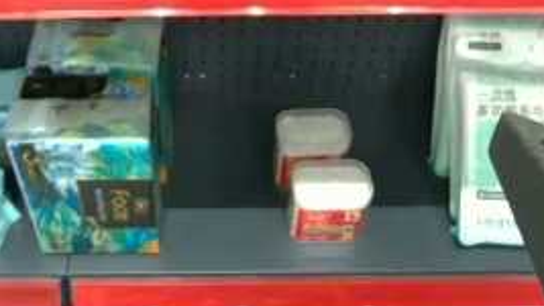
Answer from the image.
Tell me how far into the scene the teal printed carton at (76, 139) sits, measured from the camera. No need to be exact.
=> Its depth is about 0.59 metres.
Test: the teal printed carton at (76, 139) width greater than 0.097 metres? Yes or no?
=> Yes.
